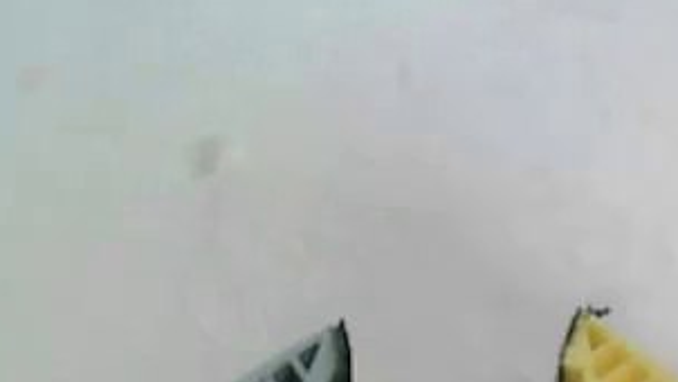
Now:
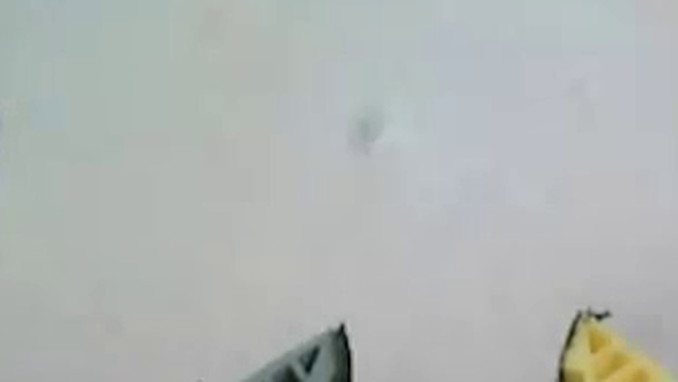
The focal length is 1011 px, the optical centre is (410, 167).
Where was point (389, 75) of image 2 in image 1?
[223, 90]
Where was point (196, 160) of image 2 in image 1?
[39, 213]
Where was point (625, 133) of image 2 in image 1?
[461, 102]
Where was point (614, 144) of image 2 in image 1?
[451, 115]
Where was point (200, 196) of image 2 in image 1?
[49, 248]
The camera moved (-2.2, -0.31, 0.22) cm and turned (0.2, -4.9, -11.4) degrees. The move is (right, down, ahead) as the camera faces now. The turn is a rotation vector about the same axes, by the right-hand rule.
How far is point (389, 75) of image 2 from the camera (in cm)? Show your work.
Same point in image 1: (223, 90)
Lens distortion: small
With the camera's turn undone = (223, 90) rotated by (-0.2, 4.9, 11.4) degrees = (329, 68)
Disparity in x = 329 - 389 = -60 px
Pixels from centre = 329 - 410 = -81 px
Depth = (focal length * move right - pixels from centre * move ahead) / disparity = (1011 * (-2.2) - (-81) * 0.22) / (-60) = (-2224.2 - (-17.82)) / (-60) = -2206.38 / (-60) = 36.8 cm
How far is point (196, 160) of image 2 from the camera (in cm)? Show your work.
Same point in image 1: (39, 213)
Lens distortion: small
With the camera's turn undone = (39, 213) rotated by (-0.2, 4.9, 11.4) degrees = (132, 151)
Disparity in x = 132 - 196 = -64 px
Pixels from centre = 132 - 410 = -278 px
Depth = (focal length * move right - pixels from centre * move ahead) / disparity = (1011 * (-2.2) - (-278) * 0.22) / (-64) = (-2224.2 - (-61.16)) / (-64) = -2163.04 / (-64) = 33.8 cm
